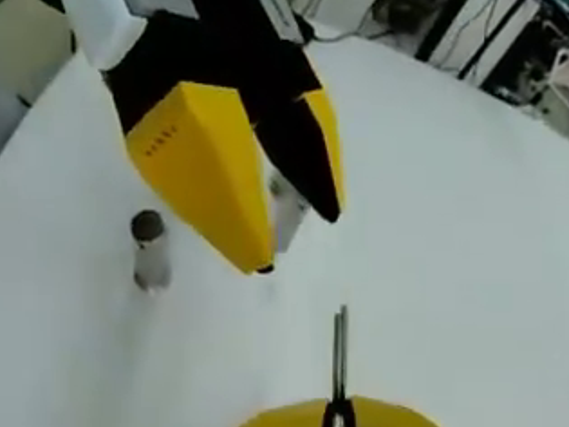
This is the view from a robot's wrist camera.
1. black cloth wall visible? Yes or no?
no
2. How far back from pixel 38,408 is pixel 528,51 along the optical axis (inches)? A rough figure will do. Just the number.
62
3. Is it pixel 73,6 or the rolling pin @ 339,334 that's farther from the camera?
no rolling pin visible
